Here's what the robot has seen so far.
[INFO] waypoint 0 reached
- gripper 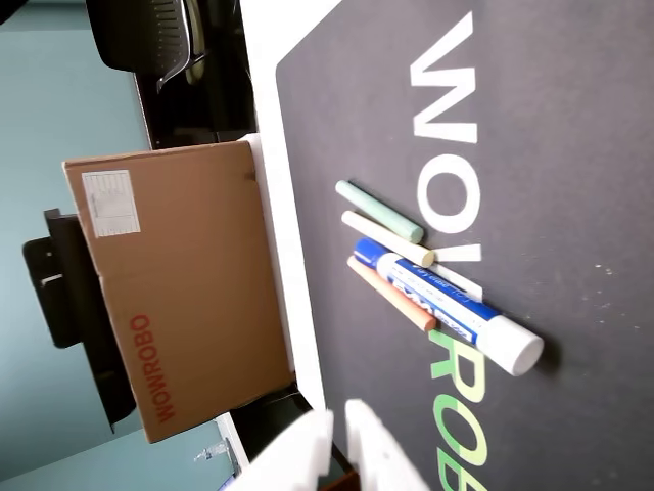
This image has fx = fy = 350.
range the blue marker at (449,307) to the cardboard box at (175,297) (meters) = 0.403
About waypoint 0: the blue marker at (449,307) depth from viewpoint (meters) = 0.164
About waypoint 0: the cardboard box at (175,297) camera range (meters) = 0.473
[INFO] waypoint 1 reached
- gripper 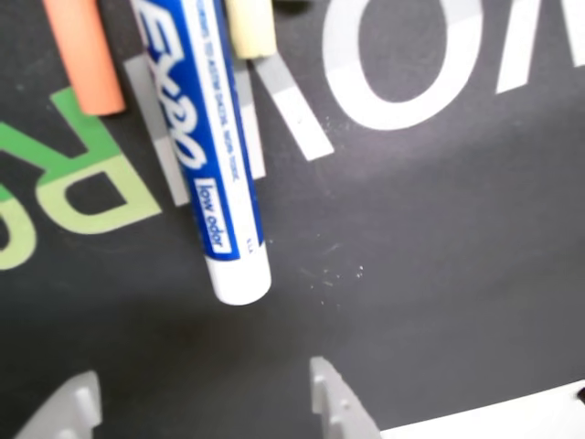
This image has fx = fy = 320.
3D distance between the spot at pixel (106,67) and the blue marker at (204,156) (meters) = 0.029
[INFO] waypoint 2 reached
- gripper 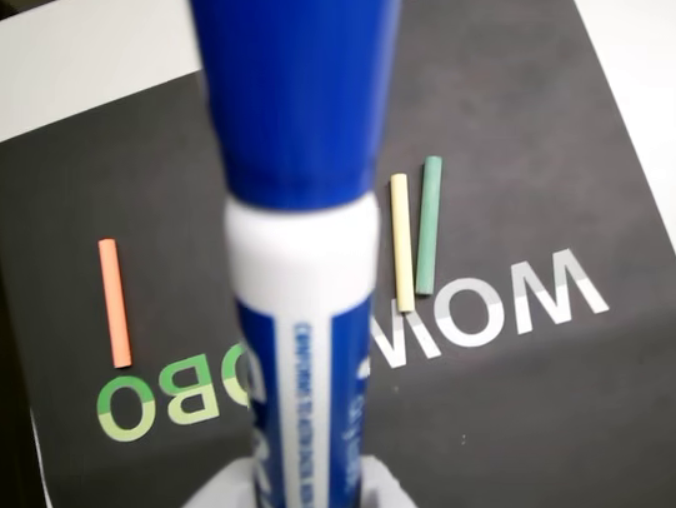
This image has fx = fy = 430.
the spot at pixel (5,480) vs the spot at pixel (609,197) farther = spot at pixel (5,480)
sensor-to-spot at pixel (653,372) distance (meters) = 0.241
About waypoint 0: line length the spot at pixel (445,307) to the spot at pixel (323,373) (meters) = 0.251
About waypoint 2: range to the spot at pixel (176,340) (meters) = 0.267
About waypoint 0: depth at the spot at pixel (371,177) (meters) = 0.227
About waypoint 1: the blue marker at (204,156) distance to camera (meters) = 0.071
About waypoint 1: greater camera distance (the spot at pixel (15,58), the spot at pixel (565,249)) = spot at pixel (565,249)
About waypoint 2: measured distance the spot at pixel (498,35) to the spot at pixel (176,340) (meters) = 0.271
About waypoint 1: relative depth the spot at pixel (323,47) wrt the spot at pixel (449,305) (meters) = -0.054
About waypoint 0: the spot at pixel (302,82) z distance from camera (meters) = 0.283
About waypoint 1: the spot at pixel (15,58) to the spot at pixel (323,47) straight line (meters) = 0.073
